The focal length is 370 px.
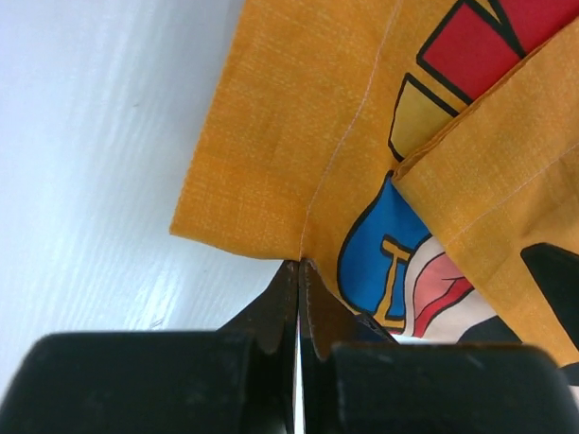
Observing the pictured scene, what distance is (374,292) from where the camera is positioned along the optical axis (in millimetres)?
172

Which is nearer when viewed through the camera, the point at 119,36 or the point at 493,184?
the point at 119,36

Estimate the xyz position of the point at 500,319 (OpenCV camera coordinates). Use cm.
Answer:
(11.2, 5.4, 19.2)

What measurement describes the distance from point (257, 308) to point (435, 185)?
0.095 m

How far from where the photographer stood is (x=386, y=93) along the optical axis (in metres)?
0.135

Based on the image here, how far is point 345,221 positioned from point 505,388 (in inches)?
4.86

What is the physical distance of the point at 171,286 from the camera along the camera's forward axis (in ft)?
0.577

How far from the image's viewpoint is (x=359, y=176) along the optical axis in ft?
0.475

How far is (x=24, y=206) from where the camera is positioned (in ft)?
0.494

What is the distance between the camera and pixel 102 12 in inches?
4.72

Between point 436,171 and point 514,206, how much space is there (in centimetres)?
4.4

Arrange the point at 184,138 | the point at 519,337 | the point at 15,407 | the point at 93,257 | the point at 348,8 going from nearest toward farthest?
1. the point at 15,407
2. the point at 348,8
3. the point at 184,138
4. the point at 93,257
5. the point at 519,337

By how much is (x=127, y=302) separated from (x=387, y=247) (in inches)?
4.95

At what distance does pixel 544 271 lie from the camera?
0.161 metres

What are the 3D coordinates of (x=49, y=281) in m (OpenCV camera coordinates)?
(-0.110, 0.030, 0.169)

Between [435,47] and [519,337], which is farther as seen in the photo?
[519,337]

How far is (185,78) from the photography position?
131 millimetres

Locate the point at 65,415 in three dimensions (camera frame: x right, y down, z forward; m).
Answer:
(-0.018, 0.016, 0.030)

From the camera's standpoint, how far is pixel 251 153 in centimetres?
13.8

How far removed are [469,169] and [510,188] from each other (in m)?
0.023

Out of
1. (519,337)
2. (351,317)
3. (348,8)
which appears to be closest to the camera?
(351,317)

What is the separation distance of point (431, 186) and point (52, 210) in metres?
0.156

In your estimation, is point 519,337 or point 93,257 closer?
point 93,257
